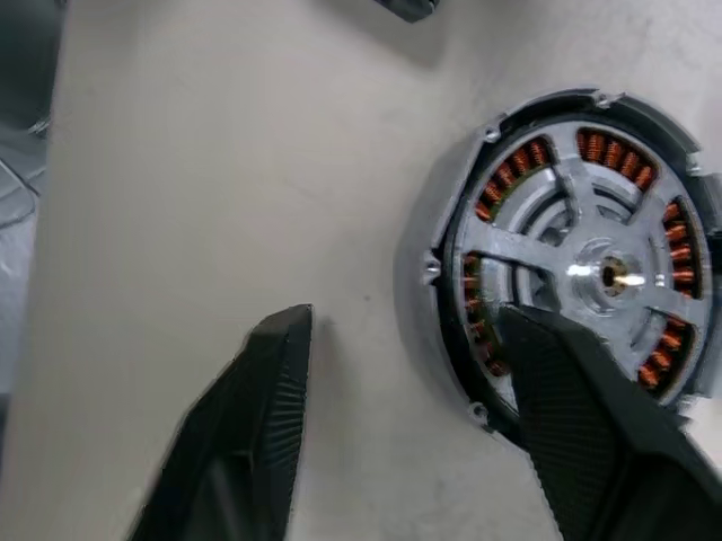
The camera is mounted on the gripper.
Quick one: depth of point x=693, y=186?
4.8 inches
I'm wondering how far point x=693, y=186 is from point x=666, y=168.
0.5 inches
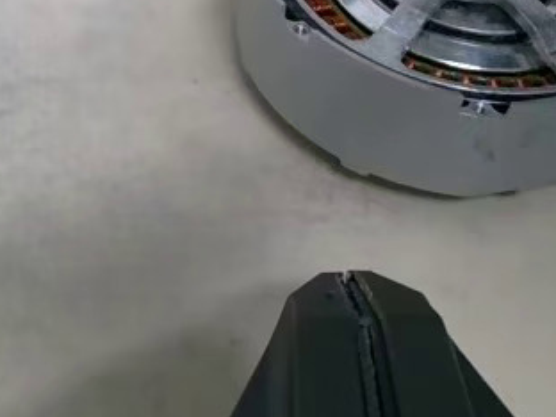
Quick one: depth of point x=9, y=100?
5.6 inches
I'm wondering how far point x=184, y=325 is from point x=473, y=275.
2.1 inches
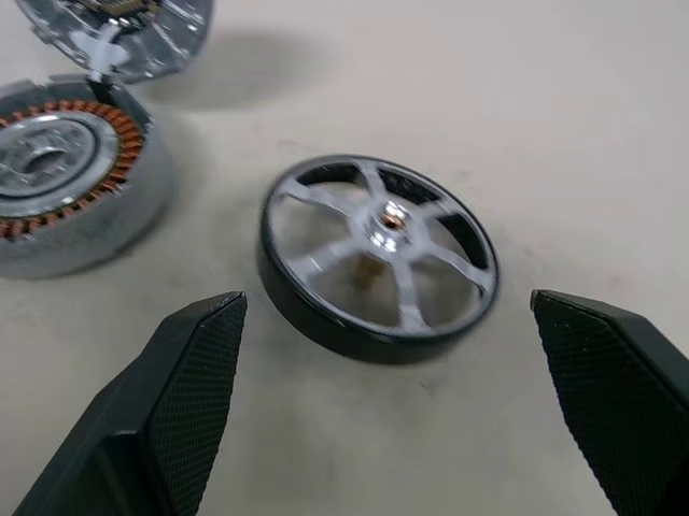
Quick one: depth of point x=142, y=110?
6.5 inches
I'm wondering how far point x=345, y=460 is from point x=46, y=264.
4.3 inches
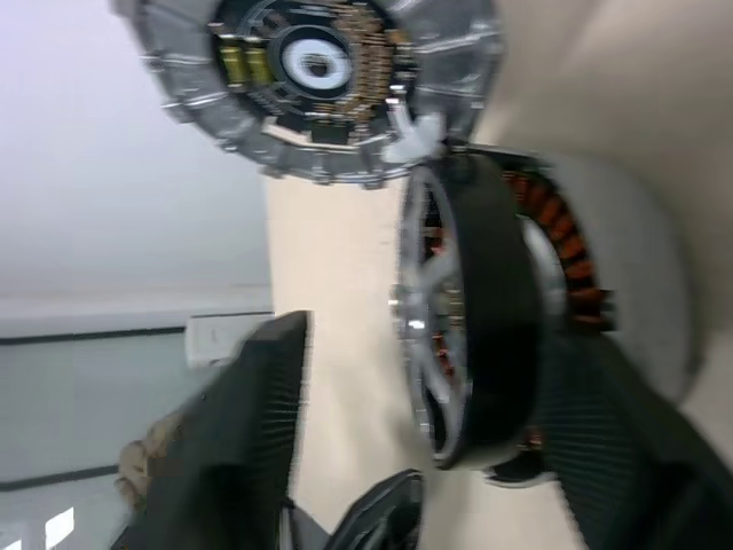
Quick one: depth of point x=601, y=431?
2.8 inches
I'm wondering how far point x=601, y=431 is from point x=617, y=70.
3.6 inches
